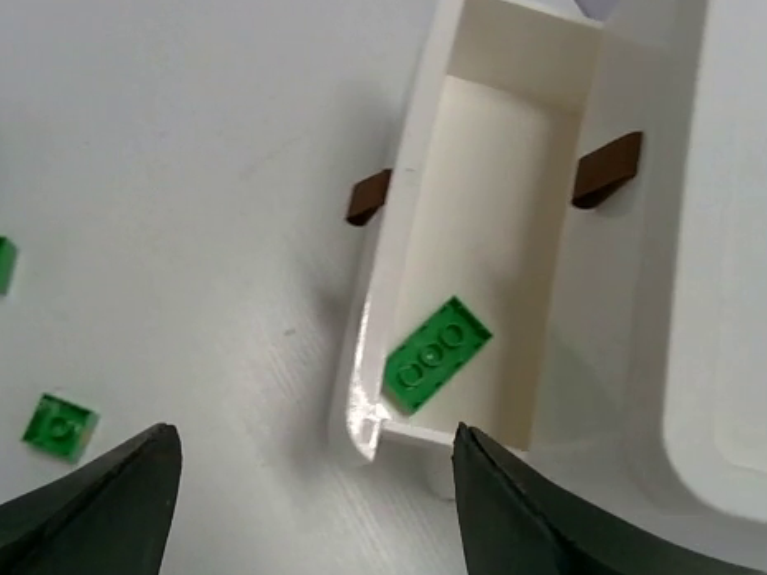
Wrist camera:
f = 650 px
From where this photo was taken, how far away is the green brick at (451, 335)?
That's 356 millimeters.
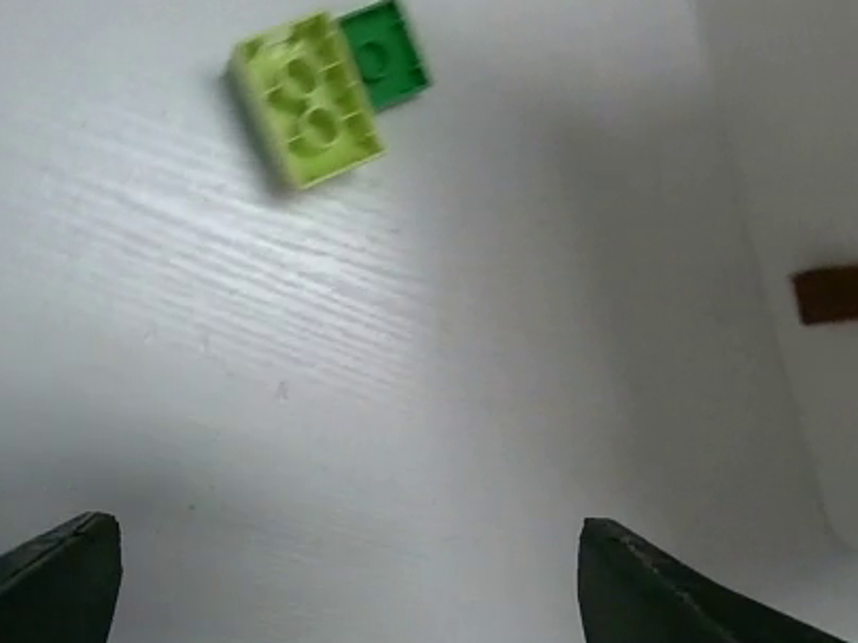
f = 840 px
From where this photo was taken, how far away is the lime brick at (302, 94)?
That's 264 millimeters.
